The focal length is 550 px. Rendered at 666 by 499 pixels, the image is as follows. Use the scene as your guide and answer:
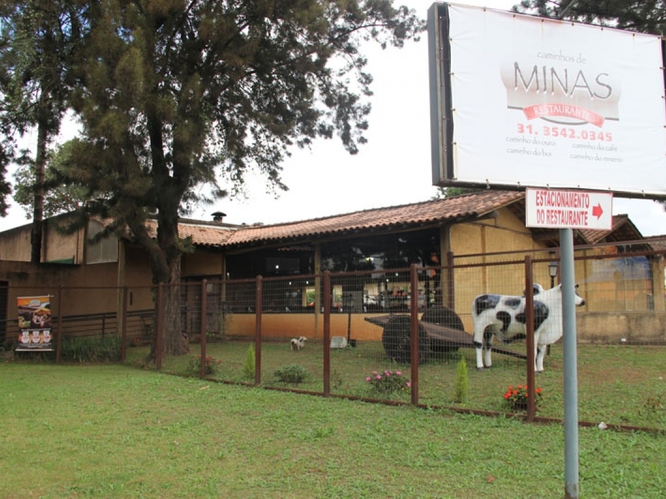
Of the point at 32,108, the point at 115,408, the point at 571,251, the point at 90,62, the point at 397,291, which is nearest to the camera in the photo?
the point at 571,251

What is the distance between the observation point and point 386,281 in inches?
370

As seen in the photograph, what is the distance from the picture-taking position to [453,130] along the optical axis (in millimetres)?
3625

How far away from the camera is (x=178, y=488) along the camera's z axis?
441cm

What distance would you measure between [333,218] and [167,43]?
9.22m

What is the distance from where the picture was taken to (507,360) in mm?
9640

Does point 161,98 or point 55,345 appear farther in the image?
point 55,345

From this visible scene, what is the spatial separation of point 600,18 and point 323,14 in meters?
5.94

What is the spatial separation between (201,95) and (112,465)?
867 cm

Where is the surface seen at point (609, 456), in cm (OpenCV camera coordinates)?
(238, 179, 472)

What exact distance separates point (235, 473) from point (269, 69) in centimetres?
1095

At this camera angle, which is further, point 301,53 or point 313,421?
point 301,53

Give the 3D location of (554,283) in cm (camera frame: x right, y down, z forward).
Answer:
(559, 87, 1383)

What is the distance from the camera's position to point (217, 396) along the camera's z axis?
821 cm

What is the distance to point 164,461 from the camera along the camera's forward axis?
5095 millimetres

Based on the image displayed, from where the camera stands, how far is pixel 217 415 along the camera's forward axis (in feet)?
23.0

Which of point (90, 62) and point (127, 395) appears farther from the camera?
point (90, 62)

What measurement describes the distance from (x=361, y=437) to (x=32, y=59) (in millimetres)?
10759

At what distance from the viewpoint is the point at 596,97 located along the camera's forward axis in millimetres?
3837

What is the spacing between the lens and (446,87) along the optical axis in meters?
3.68

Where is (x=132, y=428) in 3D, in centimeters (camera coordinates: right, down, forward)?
(-230, 206, 637)

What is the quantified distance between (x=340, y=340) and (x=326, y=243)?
6241 millimetres

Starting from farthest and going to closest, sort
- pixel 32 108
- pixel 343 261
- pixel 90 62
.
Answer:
pixel 343 261 → pixel 32 108 → pixel 90 62
